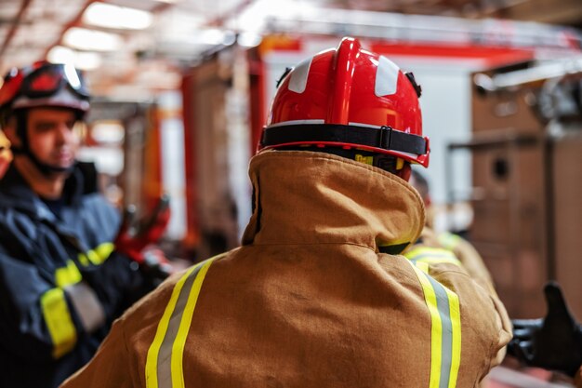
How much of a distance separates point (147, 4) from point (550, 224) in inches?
187

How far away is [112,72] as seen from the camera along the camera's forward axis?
10359mm

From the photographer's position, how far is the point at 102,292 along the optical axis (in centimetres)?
209

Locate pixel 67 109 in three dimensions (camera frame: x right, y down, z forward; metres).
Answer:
(-0.91, -0.35, 2.36)

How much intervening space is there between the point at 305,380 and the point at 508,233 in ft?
15.1

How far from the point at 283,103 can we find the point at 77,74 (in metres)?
1.50

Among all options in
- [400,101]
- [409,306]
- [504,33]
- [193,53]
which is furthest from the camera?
[504,33]

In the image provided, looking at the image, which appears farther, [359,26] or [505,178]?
[359,26]

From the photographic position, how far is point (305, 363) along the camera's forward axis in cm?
102

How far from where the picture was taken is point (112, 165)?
505 inches

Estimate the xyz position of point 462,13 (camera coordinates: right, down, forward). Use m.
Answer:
(3.25, -3.42, 10.91)

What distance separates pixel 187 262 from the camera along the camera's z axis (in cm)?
758

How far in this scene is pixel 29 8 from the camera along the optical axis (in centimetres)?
534

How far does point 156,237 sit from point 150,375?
123 cm

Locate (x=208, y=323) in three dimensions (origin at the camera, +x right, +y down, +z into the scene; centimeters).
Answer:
(-15, 24, 108)

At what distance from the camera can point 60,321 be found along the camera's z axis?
1976 millimetres

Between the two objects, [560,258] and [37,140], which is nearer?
[37,140]

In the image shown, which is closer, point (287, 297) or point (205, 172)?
point (287, 297)

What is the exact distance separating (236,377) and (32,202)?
1.48 metres

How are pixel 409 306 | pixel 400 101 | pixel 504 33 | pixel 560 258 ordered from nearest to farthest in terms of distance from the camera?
pixel 409 306
pixel 400 101
pixel 560 258
pixel 504 33

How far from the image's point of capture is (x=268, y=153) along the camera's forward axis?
111 cm

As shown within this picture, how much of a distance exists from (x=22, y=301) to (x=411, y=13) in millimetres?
10020

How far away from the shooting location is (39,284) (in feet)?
6.50
